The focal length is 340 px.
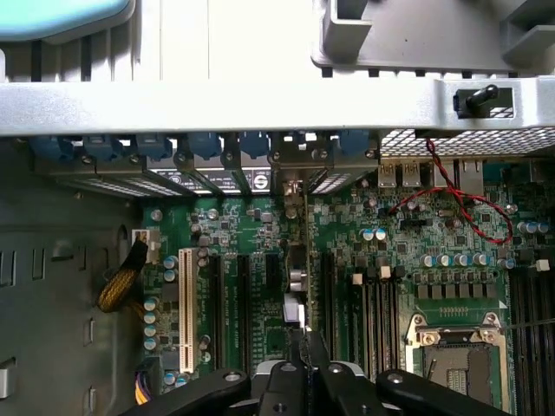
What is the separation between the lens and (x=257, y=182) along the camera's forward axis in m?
0.24

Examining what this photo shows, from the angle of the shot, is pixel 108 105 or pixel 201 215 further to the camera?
pixel 201 215

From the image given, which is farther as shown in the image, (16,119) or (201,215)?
(201,215)

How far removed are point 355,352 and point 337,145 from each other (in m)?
0.17

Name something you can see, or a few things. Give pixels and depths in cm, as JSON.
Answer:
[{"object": "motherboard", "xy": [226, 235], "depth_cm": 25.5}, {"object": "gpu", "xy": [297, 276], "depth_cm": 19.6}]

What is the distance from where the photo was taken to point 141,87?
0.345 ft

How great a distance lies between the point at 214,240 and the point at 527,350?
24.9 cm

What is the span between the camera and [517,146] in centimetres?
20.7

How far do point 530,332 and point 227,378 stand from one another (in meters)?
0.26

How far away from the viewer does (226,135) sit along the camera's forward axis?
14.4 cm

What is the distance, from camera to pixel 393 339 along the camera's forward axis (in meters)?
0.25

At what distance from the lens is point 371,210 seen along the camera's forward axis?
25.9 centimetres

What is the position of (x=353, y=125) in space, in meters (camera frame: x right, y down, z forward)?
(0.024, -0.027, 0.108)

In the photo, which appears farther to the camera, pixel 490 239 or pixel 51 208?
pixel 490 239

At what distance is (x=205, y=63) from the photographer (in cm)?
28.0

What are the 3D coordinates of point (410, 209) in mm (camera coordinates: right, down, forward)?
(98, -2, 250)

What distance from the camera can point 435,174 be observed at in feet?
0.76

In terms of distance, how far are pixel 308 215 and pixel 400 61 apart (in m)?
0.15
